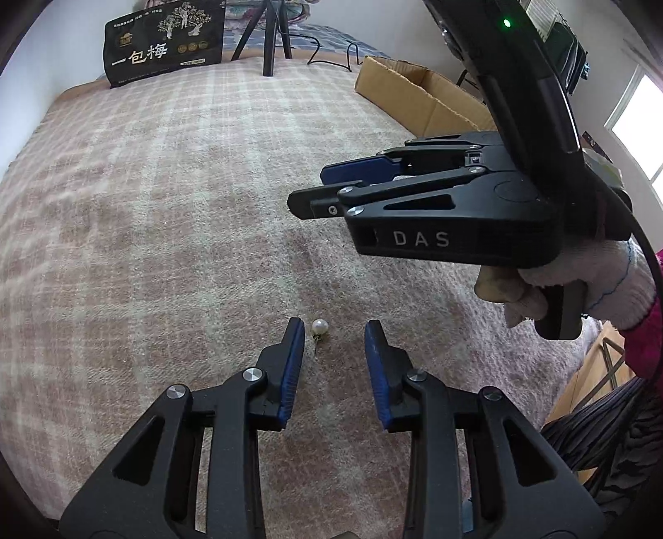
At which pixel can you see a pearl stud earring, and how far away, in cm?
(320,326), 13.2 cm

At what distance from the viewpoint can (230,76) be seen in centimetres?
29.5

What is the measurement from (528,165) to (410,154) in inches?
3.35

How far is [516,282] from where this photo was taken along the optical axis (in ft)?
0.28

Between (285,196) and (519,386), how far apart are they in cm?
23.0

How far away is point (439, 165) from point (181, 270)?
0.16 metres

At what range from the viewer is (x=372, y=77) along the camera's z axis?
0.28 m

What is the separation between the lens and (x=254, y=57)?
36.9 cm

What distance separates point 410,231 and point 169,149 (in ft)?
0.73

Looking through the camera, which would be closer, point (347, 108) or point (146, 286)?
point (146, 286)

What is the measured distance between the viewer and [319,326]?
0.13 meters

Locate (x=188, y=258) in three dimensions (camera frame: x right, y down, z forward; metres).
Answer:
(-0.087, -0.002, 0.138)

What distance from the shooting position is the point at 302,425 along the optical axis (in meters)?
0.11

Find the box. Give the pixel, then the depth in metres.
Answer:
[419,100], 0.247 metres

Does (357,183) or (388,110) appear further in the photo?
(388,110)

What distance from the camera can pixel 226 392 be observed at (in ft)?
0.22

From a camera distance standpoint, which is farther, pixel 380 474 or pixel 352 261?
pixel 352 261

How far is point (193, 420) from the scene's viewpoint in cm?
6.1

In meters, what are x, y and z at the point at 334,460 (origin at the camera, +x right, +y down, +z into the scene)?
(0.001, 0.100, 0.100)
